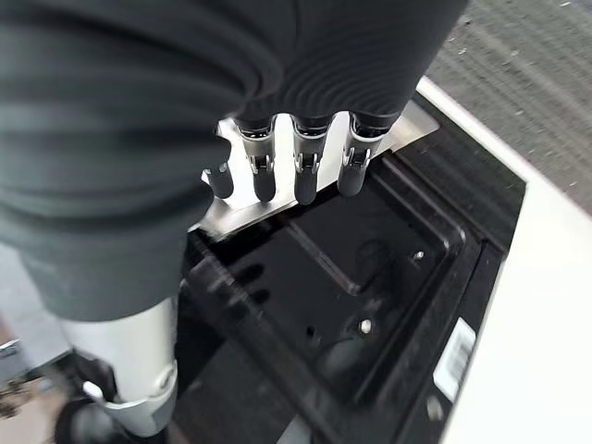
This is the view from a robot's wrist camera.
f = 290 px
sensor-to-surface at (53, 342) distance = 11.7 centimeters.
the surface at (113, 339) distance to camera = 7.5 centimeters.
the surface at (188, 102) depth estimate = 4.6 centimeters.
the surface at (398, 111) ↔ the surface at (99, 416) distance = 14.9 centimeters.
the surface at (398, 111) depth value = 8.9 centimeters.
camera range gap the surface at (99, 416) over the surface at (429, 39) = 5.0 centimeters.
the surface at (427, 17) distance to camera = 5.5 centimeters.
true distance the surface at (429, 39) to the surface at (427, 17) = 0.5 centimeters.
